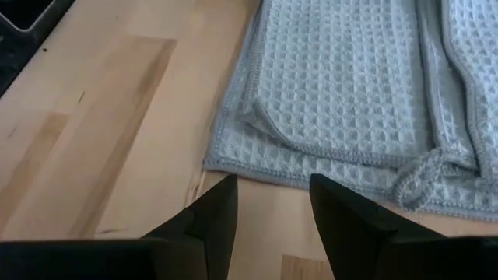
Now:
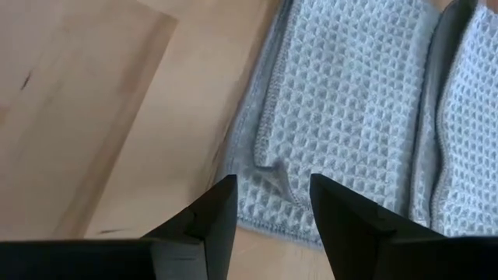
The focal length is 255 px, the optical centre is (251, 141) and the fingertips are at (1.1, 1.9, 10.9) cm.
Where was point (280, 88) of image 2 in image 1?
[262, 60]
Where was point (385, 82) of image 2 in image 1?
[371, 33]
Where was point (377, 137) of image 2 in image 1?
[375, 79]
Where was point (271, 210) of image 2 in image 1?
[268, 158]
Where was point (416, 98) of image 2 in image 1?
[414, 38]
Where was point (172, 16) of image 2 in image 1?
[173, 39]
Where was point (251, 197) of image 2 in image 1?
[245, 147]
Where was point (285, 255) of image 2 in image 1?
[289, 201]
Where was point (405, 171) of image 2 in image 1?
[420, 103]
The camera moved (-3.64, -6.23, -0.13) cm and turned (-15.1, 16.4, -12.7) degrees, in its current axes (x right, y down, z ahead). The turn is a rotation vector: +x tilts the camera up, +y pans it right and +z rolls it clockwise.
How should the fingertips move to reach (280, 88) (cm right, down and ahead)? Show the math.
Match in image 1: (262, 60)
Lens distortion: small
Without the rotation = (262, 60) rotated by (15.1, -16.4, 12.7) degrees = (213, -29)
Shift in y = -29 - 88 = -117 px
Pixels from centre = -29 - 141 = -170 px
Depth = (focal length * move down - pixels from centre * move ahead) / shift = (255 * (-6.23) - (-170) * (-0.13)) / (-117) = (-1588.65 - 22.1) / (-117) = -1610.75 / (-117) = 13.8 cm
Right of the camera = (x - centre x) * depth / focal length = (280 - 251) * 13.8 / 255 = 1.6 cm
Down from the camera = (y - centre y) * depth / focal length = (88 - 141) * 13.8 / 255 = -2.9 cm
From the fingertips = (right, down, depth) - fingertips = (1.6, -2.9, 13.8) - (1.1, 1.9, 10.9) = (0.5, -4.8, 2.9) cm
Between the fingers? no
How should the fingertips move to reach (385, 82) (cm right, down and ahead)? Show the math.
Match in image 1: (371, 33)
Lens distortion: small
Without the rotation = (371, 33) rotated by (15.1, -16.4, 12.7) degrees = (329, -16)
Shift in y = -16 - 82 = -98 px
Pixels from centre = -16 - 141 = -157 px
Depth = (focal length * move down - pixels from centre * move ahead) / shift = (255 * (-6.23) - (-157) * (-0.13)) / (-98) = (-1588.65 - 20.41) / (-98) = -1609.06 / (-98) = 16.4 cm
Right of the camera = (x - centre x) * depth / focal length = (385 - 251) * 16.4 / 255 = 8.6 cm
Down from the camera = (y - centre y) * depth / focal length = (82 - 141) * 16.4 / 255 = -3.8 cm
From the fingertips = (right, down, depth) - fingertips = (8.6, -3.8, 16.4) - (1.1, 1.9, 10.9) = (7.5, -5.7, 5.5) cm
Between the fingers? no
